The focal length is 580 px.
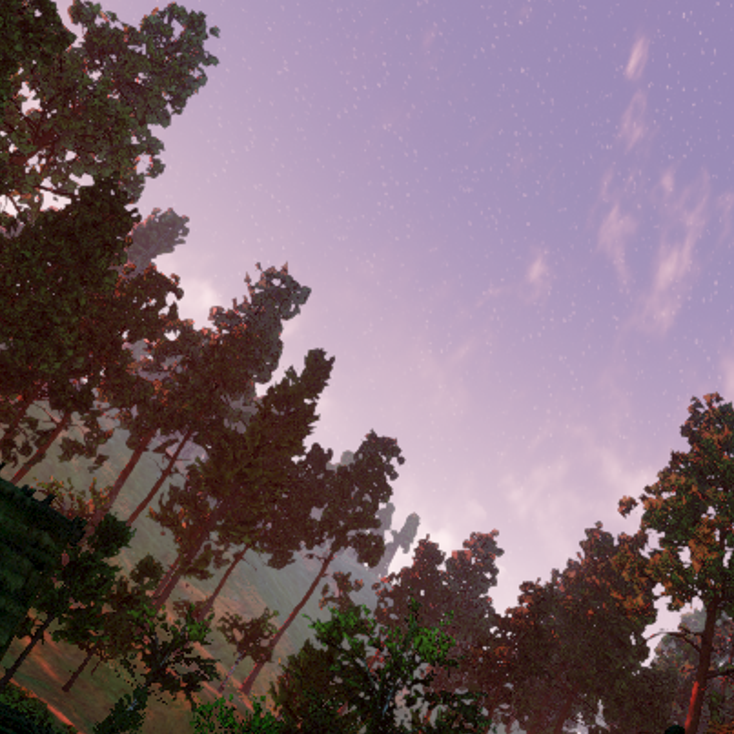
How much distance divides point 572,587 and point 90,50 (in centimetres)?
8091

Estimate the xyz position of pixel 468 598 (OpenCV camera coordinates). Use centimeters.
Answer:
(1307, 2918, 7222)

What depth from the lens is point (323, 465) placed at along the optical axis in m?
64.2

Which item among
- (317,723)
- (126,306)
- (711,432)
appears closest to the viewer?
(317,723)

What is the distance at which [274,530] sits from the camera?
58372 mm

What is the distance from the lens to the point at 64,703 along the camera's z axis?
3476cm

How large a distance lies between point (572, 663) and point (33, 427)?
62.0 m

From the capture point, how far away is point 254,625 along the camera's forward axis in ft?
172

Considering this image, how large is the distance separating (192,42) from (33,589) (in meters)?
65.0

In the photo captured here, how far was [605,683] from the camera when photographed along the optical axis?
2298 inches

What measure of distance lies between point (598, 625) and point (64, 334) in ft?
194

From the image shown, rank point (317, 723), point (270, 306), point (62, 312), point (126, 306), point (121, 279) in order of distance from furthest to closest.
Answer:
1. point (270, 306)
2. point (121, 279)
3. point (126, 306)
4. point (62, 312)
5. point (317, 723)

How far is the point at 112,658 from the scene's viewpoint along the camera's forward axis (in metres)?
42.3

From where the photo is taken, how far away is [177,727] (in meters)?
41.9

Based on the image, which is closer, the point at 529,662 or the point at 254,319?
the point at 529,662

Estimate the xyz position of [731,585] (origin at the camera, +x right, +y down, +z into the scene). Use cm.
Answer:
(3429, 2056, 5190)

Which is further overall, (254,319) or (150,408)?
(254,319)

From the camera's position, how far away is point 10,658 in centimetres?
3688

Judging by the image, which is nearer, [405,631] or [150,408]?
[150,408]

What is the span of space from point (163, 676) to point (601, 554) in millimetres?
53210

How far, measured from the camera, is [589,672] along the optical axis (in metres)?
58.2

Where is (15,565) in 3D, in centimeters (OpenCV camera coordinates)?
(-1087, 622, 1905)

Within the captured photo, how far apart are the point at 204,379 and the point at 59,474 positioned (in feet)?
108
